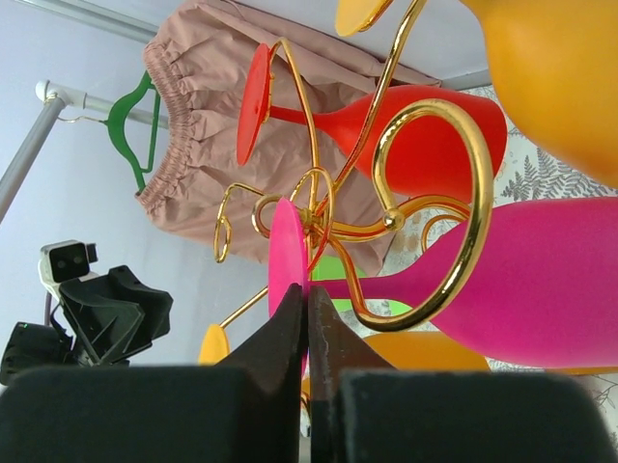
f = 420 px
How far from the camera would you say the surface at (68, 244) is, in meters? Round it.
0.48 m

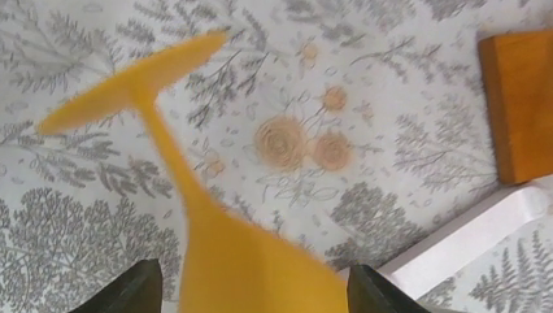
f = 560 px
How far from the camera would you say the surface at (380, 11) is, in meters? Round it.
0.44 m

